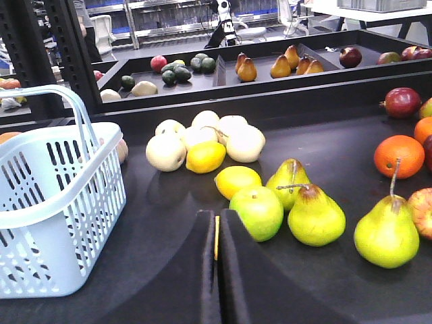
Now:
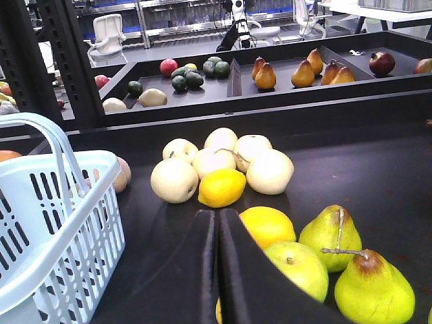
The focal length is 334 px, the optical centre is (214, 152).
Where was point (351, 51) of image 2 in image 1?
[326, 48]
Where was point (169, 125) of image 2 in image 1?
[160, 110]
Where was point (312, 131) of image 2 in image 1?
[285, 114]
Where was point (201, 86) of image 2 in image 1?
[189, 80]
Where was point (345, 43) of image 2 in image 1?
[320, 41]
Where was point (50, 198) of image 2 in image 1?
[63, 163]
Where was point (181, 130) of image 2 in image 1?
[171, 113]
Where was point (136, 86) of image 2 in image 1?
[128, 80]
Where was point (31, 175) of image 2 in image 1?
[47, 144]
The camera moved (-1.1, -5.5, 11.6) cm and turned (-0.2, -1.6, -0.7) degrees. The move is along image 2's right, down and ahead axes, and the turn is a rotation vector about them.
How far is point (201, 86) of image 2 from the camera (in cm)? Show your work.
Match in image 1: (189, 80)
Lens distortion: small
Without the rotation = (189, 80) rotated by (0.2, 1.6, 0.7) degrees = (199, 79)
Shift in y = 79 - 86 = -7 px, too small to triangulate
Depth by eye ≈ 130.7 cm
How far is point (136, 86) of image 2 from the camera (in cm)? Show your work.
Match in image 1: (128, 80)
Lens distortion: small
Without the rotation = (128, 80) rotated by (0.2, 1.6, 0.7) degrees = (139, 78)
Shift in y = 78 - 86 = -8 px, too small to triangulate
Depth by eye ≈ 127.4 cm
